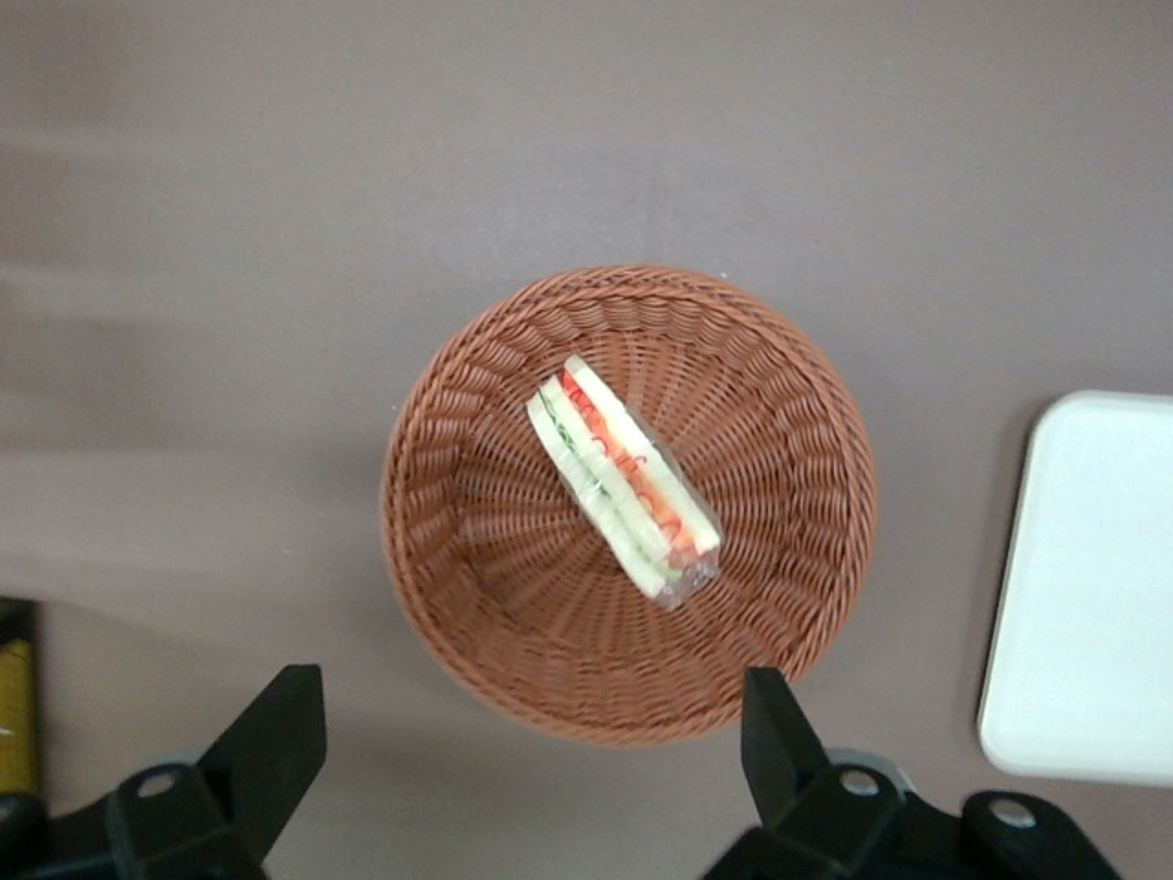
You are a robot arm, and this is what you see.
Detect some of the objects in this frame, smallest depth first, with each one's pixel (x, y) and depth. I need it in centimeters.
- wrapped sandwich: [666, 539], 35.1 cm
- brown wicker basket: [492, 560], 46.9 cm
- white plastic tray: [1080, 673], 49.1 cm

